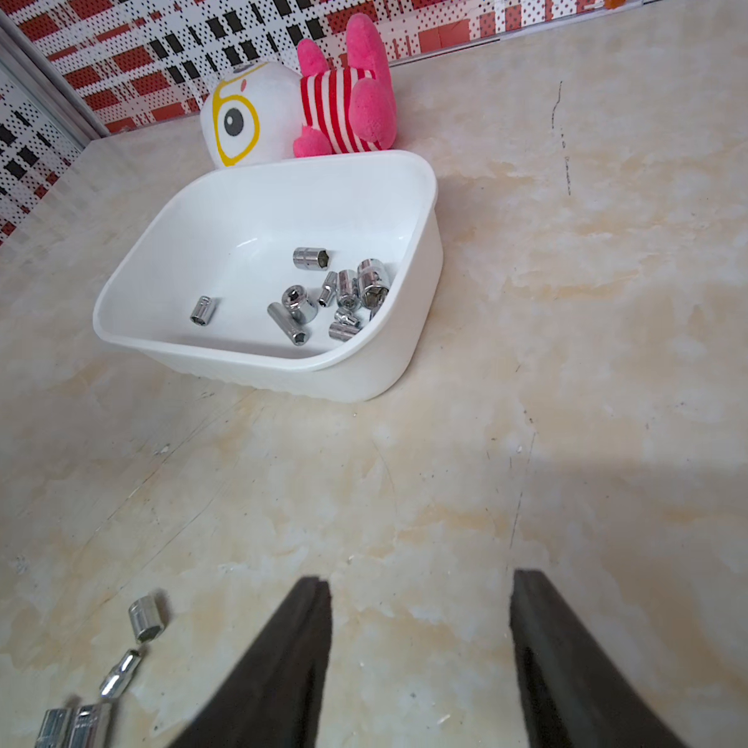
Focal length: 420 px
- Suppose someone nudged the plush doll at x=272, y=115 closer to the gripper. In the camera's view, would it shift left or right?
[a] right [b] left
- a
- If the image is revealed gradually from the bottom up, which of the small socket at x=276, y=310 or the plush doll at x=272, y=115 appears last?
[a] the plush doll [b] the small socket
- a
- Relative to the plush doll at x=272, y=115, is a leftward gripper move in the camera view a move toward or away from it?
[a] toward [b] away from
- a
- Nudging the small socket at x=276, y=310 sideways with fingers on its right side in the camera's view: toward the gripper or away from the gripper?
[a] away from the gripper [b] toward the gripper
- a
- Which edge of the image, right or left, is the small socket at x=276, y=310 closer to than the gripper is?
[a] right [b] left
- b
